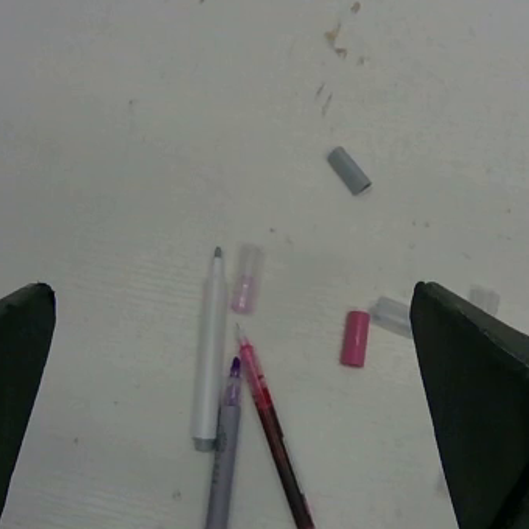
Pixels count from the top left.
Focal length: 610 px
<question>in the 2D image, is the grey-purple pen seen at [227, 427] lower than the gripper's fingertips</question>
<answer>yes</answer>
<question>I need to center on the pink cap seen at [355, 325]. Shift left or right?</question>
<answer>right</answer>
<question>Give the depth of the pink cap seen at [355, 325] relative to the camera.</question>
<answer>34.2 cm</answer>
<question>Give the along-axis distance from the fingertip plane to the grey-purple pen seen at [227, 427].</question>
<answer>4.1 cm</answer>
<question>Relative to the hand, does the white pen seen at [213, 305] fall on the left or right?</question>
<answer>left</answer>
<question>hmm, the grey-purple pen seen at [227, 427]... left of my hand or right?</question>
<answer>left</answer>
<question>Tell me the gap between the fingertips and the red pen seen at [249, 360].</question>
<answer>19.8 cm</answer>
